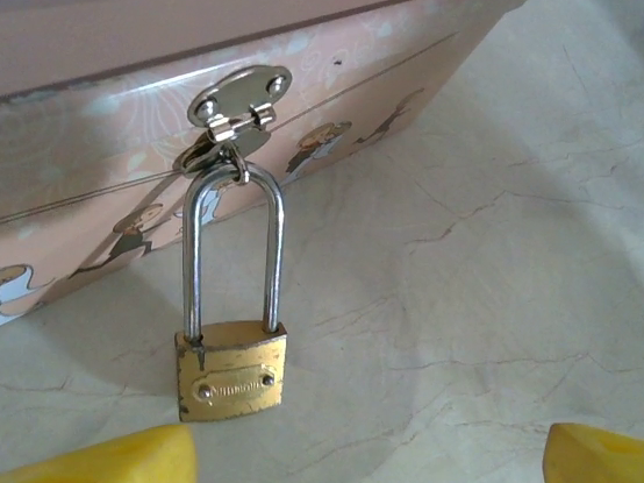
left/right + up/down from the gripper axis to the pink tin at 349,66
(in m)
Left: 0.005m, up: 0.070m

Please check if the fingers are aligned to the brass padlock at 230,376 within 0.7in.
No

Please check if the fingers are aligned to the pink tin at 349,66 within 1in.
No

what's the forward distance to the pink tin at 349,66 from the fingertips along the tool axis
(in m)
Around 0.055m

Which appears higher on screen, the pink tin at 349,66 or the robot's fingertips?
The pink tin at 349,66

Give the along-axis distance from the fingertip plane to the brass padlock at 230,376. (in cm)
Around 3.2cm

